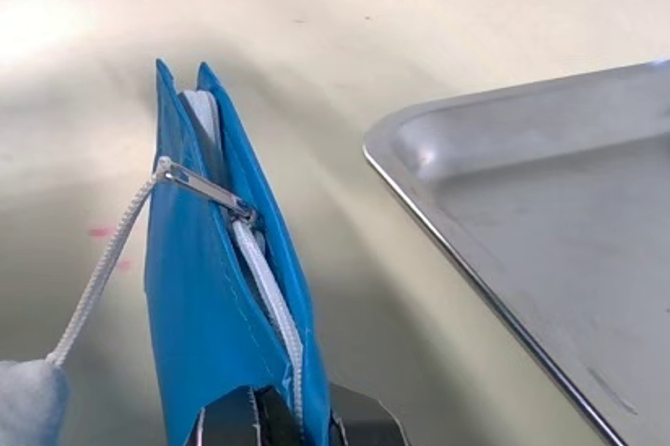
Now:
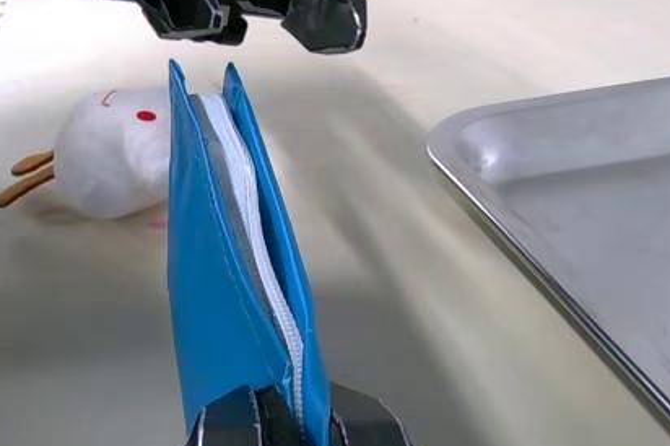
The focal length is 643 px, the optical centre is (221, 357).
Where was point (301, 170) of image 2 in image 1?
hidden
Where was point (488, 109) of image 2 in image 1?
[425, 107]
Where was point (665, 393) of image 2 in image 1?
[584, 387]
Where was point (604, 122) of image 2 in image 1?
[541, 116]
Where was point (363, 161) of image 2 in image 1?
[304, 162]
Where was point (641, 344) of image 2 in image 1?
[564, 338]
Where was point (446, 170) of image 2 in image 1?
[380, 168]
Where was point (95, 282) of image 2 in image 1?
[28, 293]
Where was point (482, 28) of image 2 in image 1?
[431, 25]
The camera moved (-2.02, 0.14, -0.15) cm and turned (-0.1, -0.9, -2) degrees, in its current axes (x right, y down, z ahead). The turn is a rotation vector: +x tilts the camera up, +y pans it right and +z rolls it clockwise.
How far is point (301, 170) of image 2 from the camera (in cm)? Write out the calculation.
Match in image 1: hidden, so can't triangulate
Depth by eye ≈ 29.9 cm
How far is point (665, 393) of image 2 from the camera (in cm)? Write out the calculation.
Match in image 1: (584, 387)
Lens distortion: too large to triangulate
Depth by eye ≈ 17.3 cm
